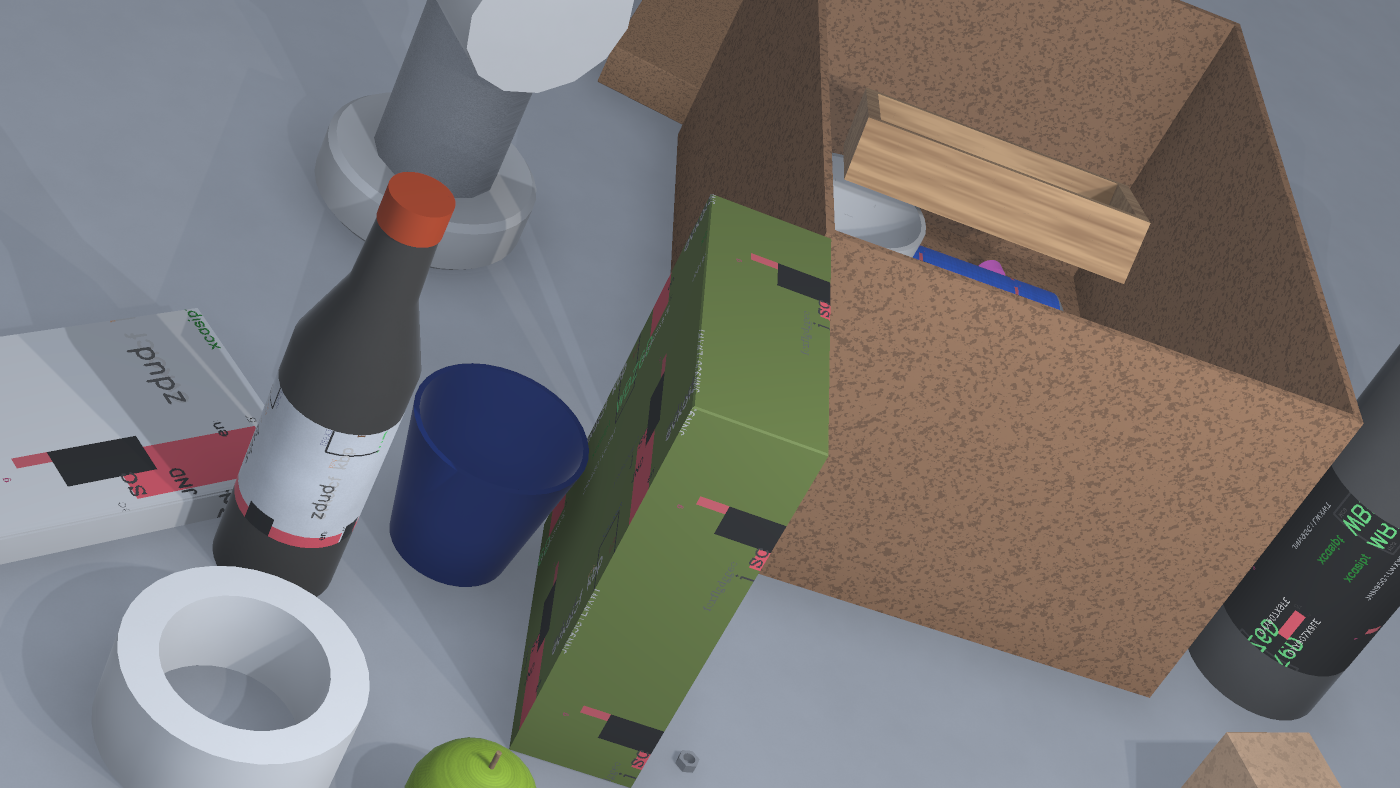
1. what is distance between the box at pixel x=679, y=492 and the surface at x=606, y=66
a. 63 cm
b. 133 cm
a
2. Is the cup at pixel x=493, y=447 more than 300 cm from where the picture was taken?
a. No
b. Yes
a
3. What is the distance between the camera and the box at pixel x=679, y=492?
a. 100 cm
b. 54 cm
a
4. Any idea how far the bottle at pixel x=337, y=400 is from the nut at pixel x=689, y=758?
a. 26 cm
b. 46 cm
a
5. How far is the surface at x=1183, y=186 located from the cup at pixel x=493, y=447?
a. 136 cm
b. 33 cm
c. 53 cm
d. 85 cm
c
